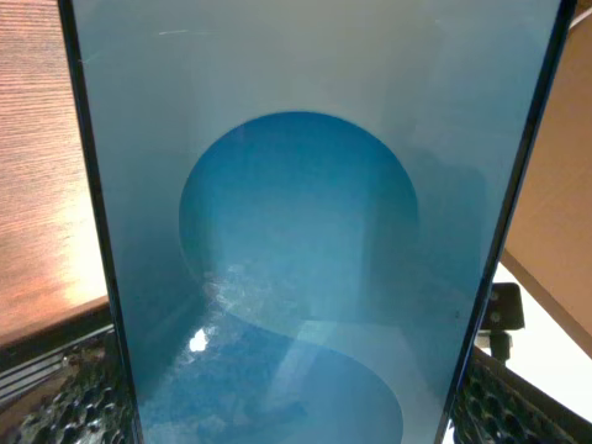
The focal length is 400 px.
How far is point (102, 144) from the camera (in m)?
0.07
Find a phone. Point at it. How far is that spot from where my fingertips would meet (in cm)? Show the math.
Where the fingertips would meet: at (293, 364), depth: about 9.5 cm
Phone: at (310, 127), depth: about 6.8 cm
Ahead = object depth - fingertip depth = 6.8 - 9.5 = -2.7 cm
Right of the fingertips: about 0.3 cm
Down from the fingertips: about -5.0 cm
Straight-line distance = sqrt(ahead^2 + right^2 + down^2) = sqrt((-2.7)^2 + 0.3^2 + (-5.0)^2) = 5.7 cm
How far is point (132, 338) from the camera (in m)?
0.08
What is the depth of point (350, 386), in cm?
9.0
